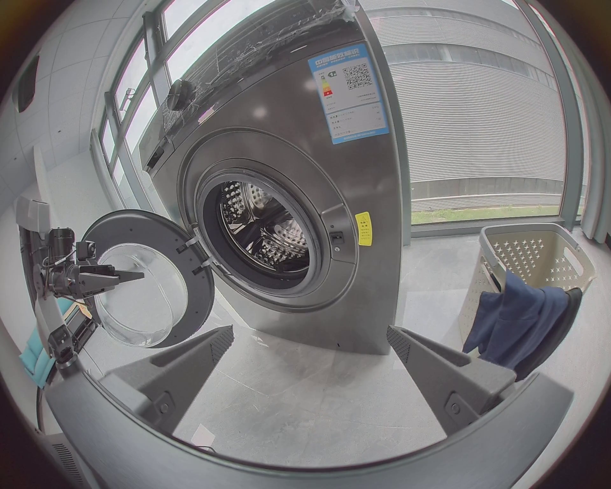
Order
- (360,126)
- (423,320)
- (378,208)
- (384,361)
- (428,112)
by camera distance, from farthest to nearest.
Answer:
(428,112) → (423,320) → (384,361) → (378,208) → (360,126)

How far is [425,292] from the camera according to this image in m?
0.600

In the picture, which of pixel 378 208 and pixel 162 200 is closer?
pixel 378 208

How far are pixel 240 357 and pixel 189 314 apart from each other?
12.64 inches

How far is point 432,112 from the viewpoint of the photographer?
0.573 metres

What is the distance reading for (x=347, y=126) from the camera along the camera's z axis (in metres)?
0.164

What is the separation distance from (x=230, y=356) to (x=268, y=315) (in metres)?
0.344

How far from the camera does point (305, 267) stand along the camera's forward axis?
44.8 centimetres

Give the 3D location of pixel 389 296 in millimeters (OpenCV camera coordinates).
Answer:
(162, 103, 292)

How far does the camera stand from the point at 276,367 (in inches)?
20.73

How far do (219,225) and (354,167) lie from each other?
1.318 ft

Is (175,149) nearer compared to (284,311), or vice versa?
(175,149)

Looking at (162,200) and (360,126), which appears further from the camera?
(162,200)

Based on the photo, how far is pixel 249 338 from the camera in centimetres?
67.0

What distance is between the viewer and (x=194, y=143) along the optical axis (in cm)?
24.2

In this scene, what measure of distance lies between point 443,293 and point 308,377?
0.628m

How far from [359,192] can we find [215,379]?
2.747ft

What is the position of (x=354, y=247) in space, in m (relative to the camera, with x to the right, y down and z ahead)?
(0.079, 0.005, 0.259)

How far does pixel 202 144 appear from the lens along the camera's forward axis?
24.3cm

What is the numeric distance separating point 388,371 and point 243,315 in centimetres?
57.9

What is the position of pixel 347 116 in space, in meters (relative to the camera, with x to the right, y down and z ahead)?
(0.047, -0.146, 0.157)

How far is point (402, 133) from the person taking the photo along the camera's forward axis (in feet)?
1.940

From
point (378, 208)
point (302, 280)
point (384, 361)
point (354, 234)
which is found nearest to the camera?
point (378, 208)
